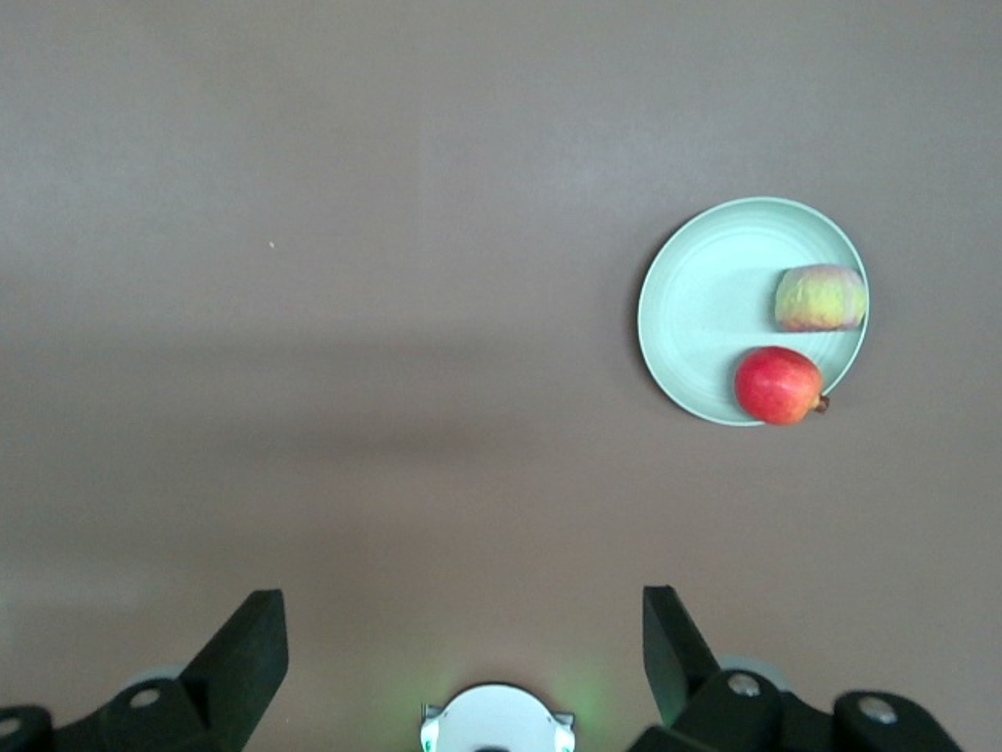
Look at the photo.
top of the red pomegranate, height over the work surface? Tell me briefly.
It reaches 68 mm.
